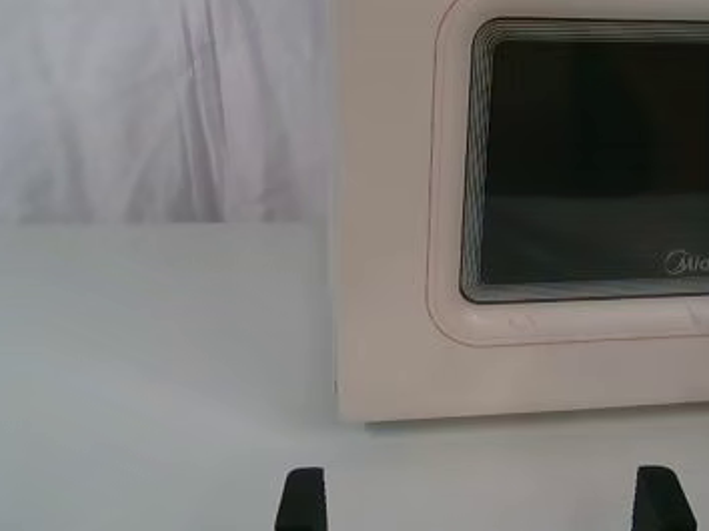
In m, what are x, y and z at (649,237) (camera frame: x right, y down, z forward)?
(0.134, -0.013, 0.349)

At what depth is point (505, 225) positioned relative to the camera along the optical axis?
0.340 m

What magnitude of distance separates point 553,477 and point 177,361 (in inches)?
8.77

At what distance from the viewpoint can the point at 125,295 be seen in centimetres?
54.4

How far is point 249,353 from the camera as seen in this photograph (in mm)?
472

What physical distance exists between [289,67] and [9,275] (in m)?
0.269

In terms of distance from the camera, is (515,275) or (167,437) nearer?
(515,275)

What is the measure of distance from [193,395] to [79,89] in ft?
1.156

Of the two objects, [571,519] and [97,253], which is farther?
[97,253]

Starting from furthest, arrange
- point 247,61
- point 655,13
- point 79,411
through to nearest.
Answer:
point 247,61
point 79,411
point 655,13

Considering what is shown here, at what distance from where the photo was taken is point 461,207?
33.1cm

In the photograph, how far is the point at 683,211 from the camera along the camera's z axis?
1.129 feet

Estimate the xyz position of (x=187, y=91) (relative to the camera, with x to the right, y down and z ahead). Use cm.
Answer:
(-13.9, -14.7, 67.7)

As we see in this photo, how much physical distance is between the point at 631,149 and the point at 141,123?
47.2 cm

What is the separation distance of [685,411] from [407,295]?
0.545ft

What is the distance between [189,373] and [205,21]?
328mm

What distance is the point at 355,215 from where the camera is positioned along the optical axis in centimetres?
32.8

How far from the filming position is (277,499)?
13.78 inches

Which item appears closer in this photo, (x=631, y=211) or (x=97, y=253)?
(x=631, y=211)

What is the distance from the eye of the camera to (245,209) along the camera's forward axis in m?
0.720

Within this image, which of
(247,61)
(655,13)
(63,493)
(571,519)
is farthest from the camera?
(247,61)

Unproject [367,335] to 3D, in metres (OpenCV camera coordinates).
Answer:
(0.006, 0.030, 0.353)

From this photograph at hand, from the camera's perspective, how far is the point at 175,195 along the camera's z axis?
0.715 metres
